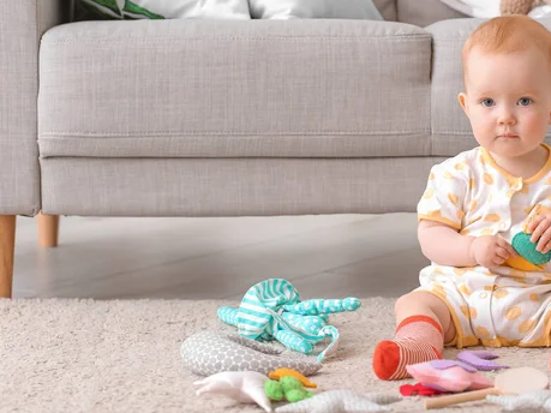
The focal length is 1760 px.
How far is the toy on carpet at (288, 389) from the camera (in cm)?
221.4
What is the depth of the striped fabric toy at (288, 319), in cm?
252.6
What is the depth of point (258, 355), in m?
2.33
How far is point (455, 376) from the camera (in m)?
2.25
